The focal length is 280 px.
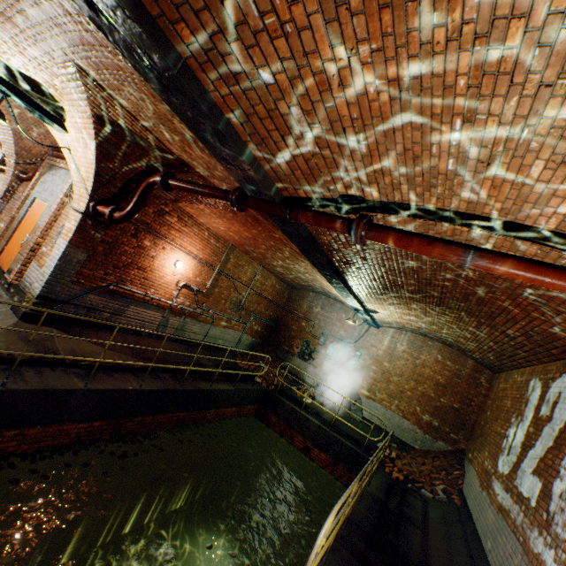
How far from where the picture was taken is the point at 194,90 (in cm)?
254

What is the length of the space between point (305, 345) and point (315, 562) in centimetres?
1070

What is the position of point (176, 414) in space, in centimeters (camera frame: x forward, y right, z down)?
(780, -294, 362)

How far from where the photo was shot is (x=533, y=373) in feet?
21.0

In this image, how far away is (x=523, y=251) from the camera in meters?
3.23

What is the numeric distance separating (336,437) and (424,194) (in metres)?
9.30

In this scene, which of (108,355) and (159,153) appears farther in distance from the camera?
(108,355)

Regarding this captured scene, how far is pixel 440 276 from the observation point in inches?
199

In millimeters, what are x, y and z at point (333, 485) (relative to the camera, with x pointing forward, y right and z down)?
(9523, 1711, 6830)

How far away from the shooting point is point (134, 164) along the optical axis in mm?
5887

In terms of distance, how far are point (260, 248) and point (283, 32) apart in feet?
26.8

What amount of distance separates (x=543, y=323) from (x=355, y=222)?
3754 millimetres

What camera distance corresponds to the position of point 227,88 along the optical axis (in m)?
2.55

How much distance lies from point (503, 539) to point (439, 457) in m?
5.78

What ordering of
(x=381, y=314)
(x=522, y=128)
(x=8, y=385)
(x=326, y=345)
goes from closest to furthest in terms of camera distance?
(x=522, y=128) < (x=8, y=385) < (x=381, y=314) < (x=326, y=345)

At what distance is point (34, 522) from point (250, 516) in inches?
282

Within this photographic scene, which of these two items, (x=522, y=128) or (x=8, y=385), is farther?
(x=8, y=385)

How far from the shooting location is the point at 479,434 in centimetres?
887

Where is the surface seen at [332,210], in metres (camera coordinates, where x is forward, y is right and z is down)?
(4.14, 0.72, -1.05)

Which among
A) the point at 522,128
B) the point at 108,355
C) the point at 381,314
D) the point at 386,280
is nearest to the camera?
the point at 522,128

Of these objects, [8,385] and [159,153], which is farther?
[159,153]

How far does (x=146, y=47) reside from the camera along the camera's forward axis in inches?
88.0

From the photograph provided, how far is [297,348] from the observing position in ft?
45.9
